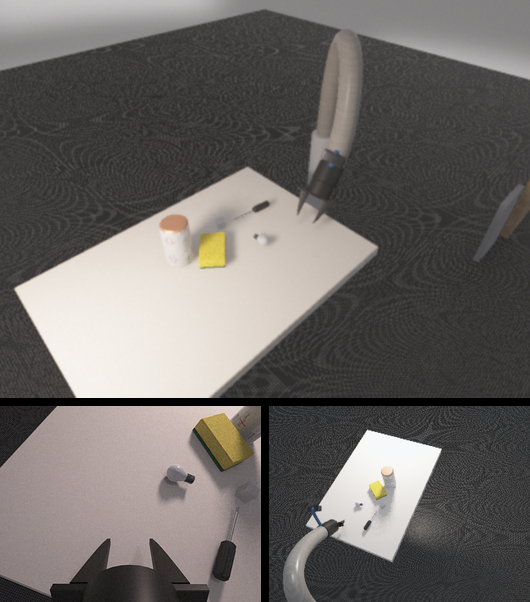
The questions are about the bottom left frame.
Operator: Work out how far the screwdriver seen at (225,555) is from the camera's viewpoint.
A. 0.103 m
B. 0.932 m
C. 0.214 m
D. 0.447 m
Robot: C
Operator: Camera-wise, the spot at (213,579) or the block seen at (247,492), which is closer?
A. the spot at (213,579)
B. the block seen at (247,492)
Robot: A
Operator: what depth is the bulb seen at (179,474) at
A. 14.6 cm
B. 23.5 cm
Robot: B
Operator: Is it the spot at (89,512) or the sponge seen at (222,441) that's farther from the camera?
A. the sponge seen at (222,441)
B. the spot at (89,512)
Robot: A
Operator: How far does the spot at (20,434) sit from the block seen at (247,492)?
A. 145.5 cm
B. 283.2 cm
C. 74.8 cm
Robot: A
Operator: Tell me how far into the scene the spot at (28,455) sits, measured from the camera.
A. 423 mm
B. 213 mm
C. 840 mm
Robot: B
